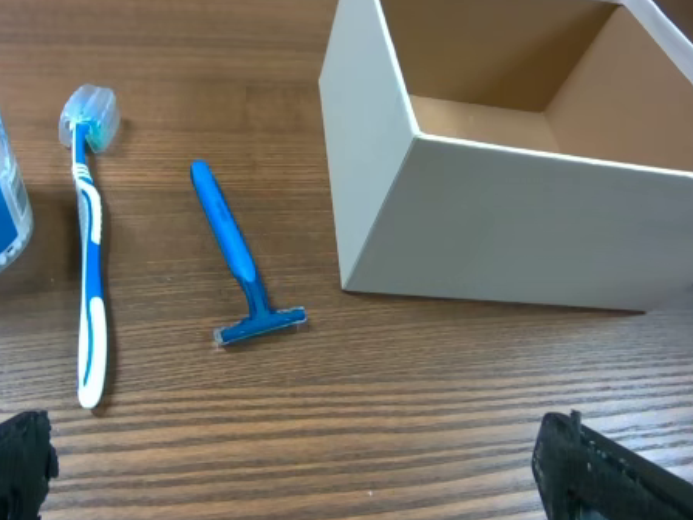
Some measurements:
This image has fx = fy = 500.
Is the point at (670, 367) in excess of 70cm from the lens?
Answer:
Nope
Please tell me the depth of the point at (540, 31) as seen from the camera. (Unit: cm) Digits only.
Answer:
35.8
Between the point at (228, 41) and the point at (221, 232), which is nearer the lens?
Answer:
point at (221, 232)
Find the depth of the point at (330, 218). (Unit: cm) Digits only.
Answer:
29.0
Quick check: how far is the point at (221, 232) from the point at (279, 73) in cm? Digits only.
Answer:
17.1
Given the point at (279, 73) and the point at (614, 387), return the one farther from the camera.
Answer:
point at (279, 73)
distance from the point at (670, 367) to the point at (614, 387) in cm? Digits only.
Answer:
4.3
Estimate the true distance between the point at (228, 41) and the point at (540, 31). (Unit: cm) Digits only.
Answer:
22.4
